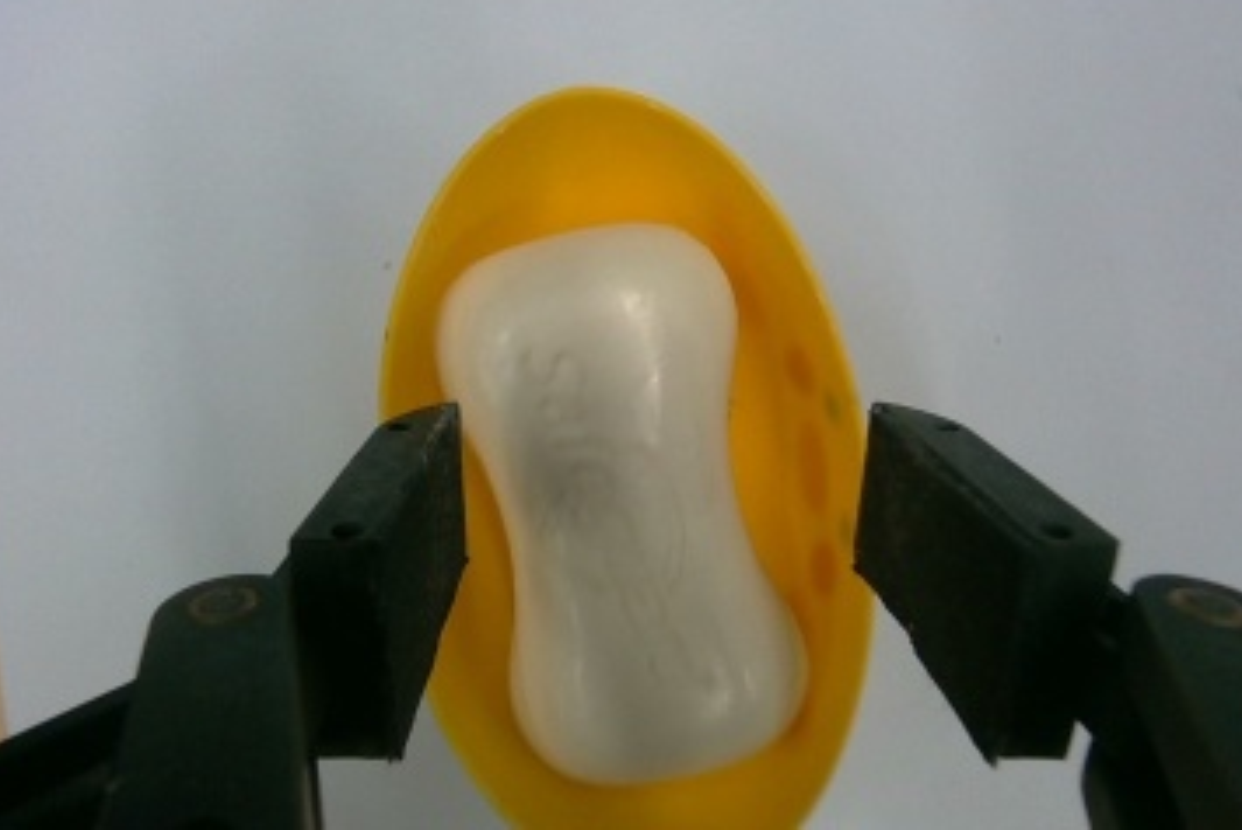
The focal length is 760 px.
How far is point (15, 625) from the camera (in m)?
0.17
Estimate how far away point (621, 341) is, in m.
0.12
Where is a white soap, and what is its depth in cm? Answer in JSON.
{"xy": [589, 316], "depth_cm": 11.5}
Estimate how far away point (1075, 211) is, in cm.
17.4
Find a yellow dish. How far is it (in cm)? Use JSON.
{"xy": [593, 159], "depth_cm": 13.3}
